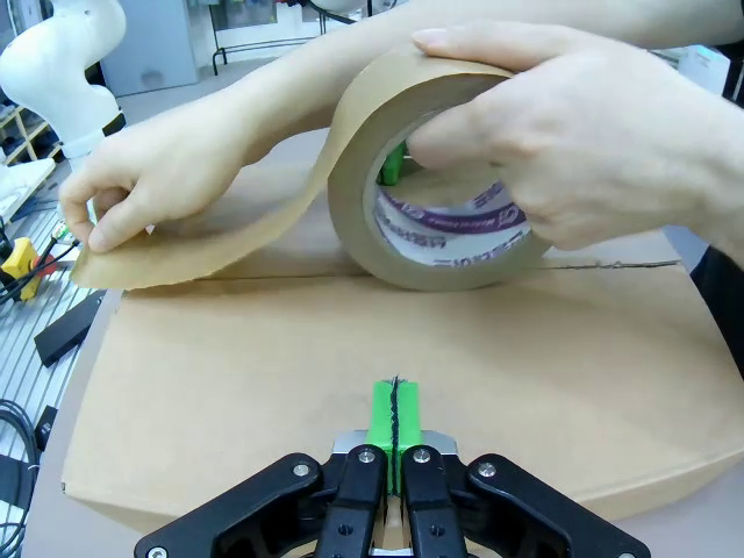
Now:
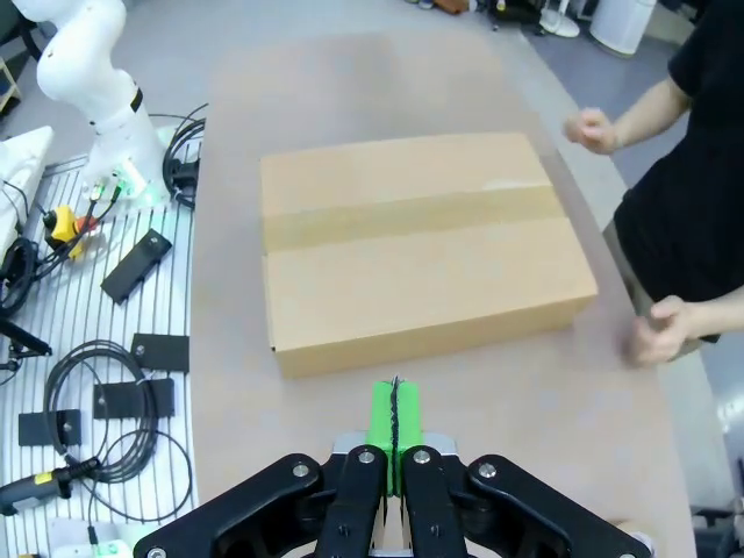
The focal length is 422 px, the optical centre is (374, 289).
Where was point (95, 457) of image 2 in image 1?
out of view
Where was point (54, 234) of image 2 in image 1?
[4, 266]
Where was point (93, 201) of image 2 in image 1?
[54, 239]
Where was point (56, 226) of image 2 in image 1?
[9, 257]
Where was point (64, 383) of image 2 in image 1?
out of view
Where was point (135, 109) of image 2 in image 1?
[106, 135]
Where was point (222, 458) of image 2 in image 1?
out of view
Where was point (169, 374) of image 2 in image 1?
hidden
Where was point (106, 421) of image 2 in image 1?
out of view
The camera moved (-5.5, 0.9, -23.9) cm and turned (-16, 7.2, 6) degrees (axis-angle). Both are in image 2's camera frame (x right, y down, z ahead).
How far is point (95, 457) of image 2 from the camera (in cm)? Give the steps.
Same point in image 1: out of view, so can't triangulate
Estimated depth ≈ 52.3 cm
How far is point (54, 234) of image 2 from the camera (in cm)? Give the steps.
Same point in image 1: (4, 266)
Lens distortion: too large to triangulate
Estimated depth ≈ 63.3 cm
